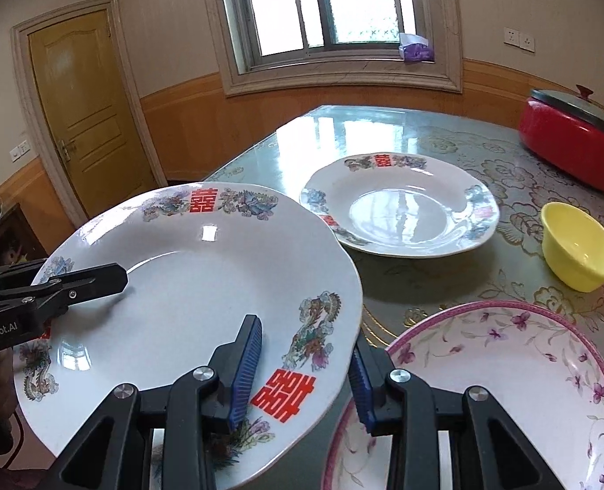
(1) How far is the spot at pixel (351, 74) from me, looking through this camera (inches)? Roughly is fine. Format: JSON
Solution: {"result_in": 47}
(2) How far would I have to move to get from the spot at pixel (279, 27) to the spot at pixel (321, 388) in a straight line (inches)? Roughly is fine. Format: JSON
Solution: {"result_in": 73}
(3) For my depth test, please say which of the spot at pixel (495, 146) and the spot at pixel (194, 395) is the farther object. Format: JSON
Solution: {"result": "spot at pixel (495, 146)"}
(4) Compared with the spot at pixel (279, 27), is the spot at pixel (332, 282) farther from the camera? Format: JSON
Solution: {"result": false}
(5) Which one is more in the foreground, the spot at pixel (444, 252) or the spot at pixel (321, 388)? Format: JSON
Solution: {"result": "spot at pixel (321, 388)"}
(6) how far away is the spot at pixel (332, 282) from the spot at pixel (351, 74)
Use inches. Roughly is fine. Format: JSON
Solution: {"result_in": 56}
